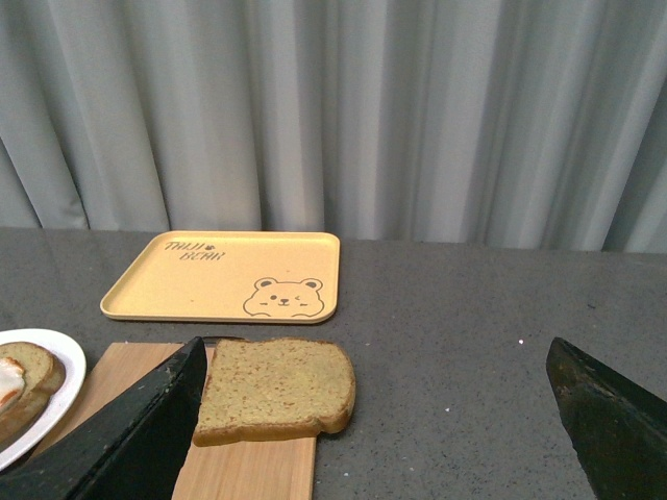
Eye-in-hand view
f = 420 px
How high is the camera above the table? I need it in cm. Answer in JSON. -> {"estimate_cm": 33}
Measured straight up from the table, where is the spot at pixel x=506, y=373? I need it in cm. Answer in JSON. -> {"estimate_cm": 0}
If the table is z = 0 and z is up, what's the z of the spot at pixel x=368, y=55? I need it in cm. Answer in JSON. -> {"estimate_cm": 29}
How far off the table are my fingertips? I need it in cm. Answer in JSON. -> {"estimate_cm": 26}
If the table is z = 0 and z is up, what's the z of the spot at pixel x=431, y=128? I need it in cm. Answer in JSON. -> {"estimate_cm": 18}
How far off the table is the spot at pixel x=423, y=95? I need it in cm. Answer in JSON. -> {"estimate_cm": 23}
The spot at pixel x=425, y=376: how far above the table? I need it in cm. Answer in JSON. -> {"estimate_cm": 0}
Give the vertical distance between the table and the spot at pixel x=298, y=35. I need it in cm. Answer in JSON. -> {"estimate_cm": 32}
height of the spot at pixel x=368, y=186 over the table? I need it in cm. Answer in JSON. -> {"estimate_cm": 10}
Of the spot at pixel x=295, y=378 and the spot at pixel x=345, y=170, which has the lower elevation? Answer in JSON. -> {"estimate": "spot at pixel x=295, y=378"}
